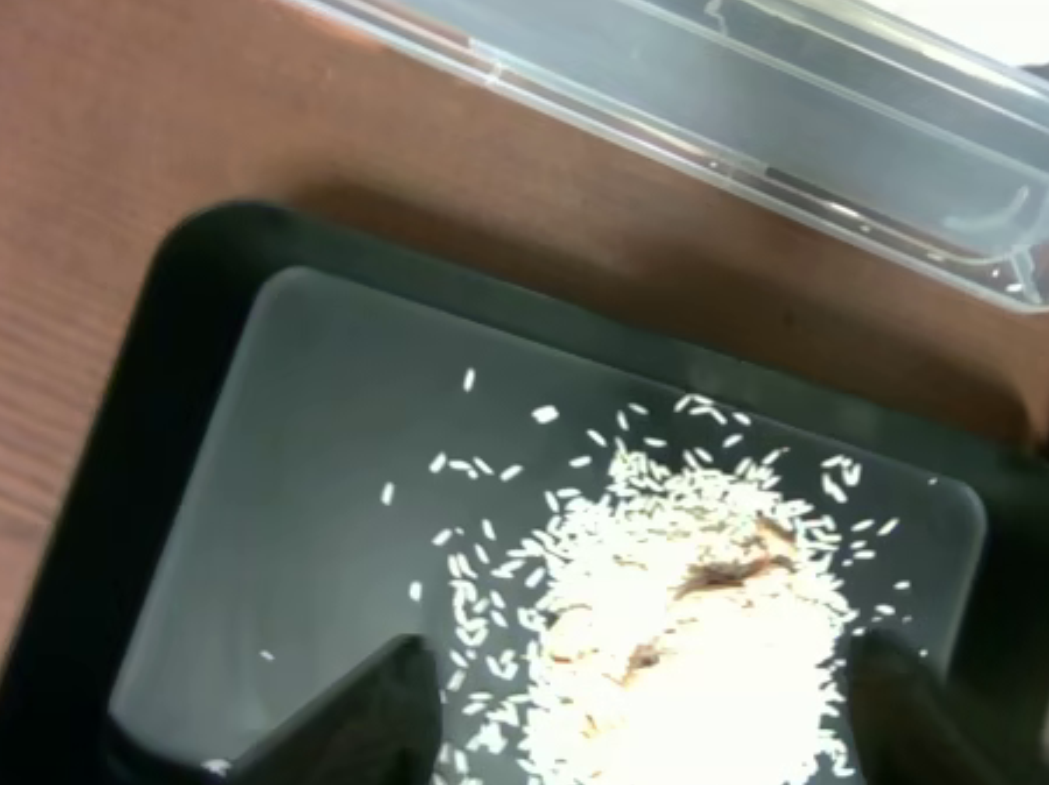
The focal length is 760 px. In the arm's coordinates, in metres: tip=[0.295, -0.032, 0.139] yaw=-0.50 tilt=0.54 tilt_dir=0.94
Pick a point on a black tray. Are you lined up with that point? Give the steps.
Black tray: at (57, 767)
Going straight down, the gripper lands at: (597, 546)
Error right in the picture ≈ -0.155 m
Error up in the picture ≈ -0.063 m
Picture right, in the arm's axes = (cos(yaw), sin(yaw)) = (cos(-0.50), sin(-0.50)) = (0.878, -0.479)
Picture up, in the arm's axes = (-sin(yaw), cos(yaw)) = (0.479, 0.878)
Move = error right * picture right + error up * picture up = -0.155 * (0.878, -0.479) + (-0.063) * (0.479, 0.878) = (-0.166, 0.019) m
Goal = tip + move = (0.295, -0.032) + (-0.166, 0.019) = (0.129, -0.013) m
Distance to move = sqrt((-0.166)^2 + 0.019^2) = 0.167 m
Lined up (within 0.02 m)? 0.167 >= 0.02, so no
